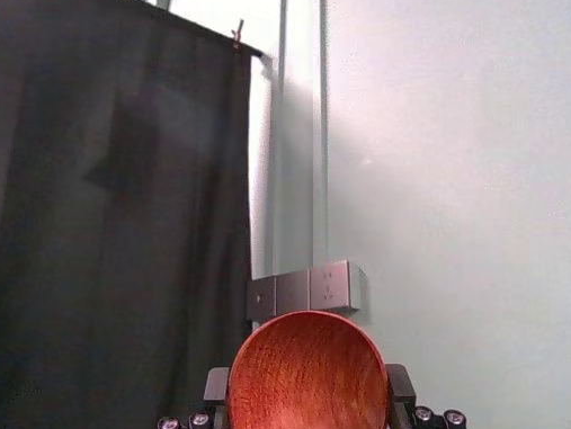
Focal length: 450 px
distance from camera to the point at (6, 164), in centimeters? About 78.3 centimetres.
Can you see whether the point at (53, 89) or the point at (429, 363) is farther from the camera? The point at (53, 89).
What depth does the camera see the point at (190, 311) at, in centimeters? About 90.6 centimetres.
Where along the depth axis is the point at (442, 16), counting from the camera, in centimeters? About 87.9 centimetres.
